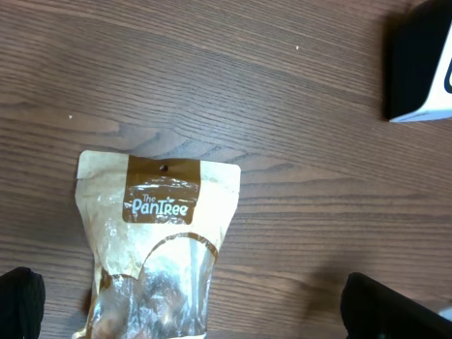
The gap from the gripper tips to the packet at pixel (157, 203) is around 196 millimetres.
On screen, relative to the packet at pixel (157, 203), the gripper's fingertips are lower.
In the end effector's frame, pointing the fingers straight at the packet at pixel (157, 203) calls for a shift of 29 millimetres to the left and 79 millimetres down.
